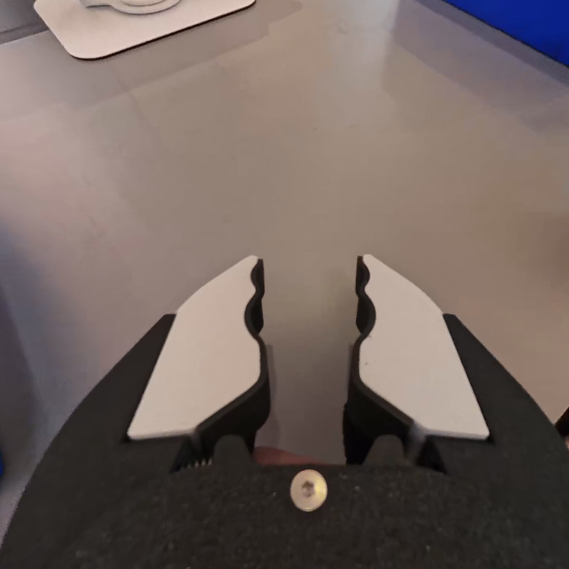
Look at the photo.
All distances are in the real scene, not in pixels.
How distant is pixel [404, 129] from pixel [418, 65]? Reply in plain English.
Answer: About 104 millimeters, straight-line.
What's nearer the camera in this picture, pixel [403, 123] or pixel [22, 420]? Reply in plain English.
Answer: Pixel [22, 420] is closer.
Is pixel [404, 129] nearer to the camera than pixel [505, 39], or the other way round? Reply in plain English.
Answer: That would be pixel [404, 129].
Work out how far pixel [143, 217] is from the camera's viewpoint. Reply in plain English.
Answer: The depth is 233 millimeters.
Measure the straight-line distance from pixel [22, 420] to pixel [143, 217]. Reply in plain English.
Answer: Around 140 millimeters, point to point.
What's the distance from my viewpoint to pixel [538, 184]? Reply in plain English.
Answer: That's 218 millimeters.
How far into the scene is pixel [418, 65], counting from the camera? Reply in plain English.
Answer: I'd say 295 millimeters.
